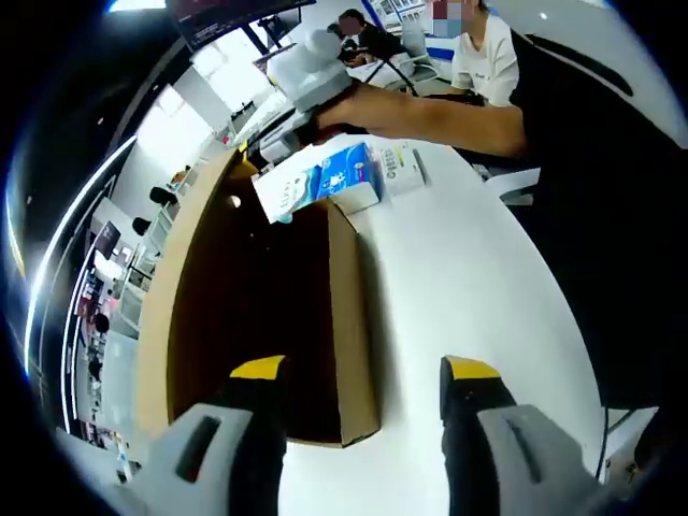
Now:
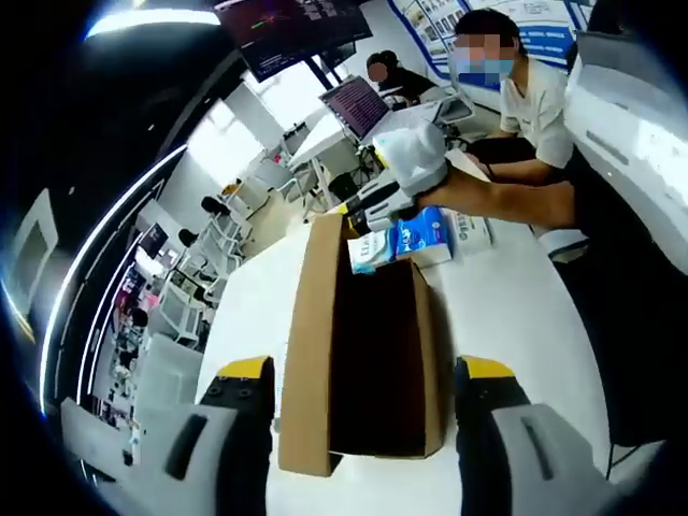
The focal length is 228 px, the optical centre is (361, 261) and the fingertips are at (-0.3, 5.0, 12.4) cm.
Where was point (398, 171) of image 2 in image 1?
[286, 82]
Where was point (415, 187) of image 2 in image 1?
[308, 99]
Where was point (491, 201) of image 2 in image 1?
[410, 117]
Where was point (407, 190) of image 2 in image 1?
[299, 104]
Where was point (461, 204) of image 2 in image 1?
[372, 121]
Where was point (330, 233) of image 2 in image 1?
[217, 168]
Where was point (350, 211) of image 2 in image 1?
[249, 145]
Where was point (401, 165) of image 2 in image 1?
[289, 74]
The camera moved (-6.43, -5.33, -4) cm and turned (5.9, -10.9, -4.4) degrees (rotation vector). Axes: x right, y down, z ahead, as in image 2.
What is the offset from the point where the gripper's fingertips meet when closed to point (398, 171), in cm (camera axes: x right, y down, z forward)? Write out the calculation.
In image 1: (286, 82)
Lens distortion: too large to triangulate
Estimated depth ~ 22.1 cm
Right of the camera ~ 3.9 cm
Down from the camera ~ -9.3 cm
From the fingertips = (right, down, depth) - fingertips = (3.9, -9.3, 22.1) - (-0.3, 5.0, 12.4) = (4.2, -14.3, 9.7) cm
Would the fingertips close on that exact spot? no
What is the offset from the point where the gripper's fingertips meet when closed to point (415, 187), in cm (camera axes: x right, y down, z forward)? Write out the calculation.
In image 1: (308, 99)
Lens distortion: too large to triangulate
Estimated depth ~ 23.3 cm
Right of the camera ~ 5.9 cm
Down from the camera ~ -8.0 cm
From the fingertips = (right, down, depth) - fingertips = (5.9, -8.0, 23.3) - (-0.3, 5.0, 12.4) = (6.2, -13.0, 10.9) cm
Would the fingertips close on that exact spot? no
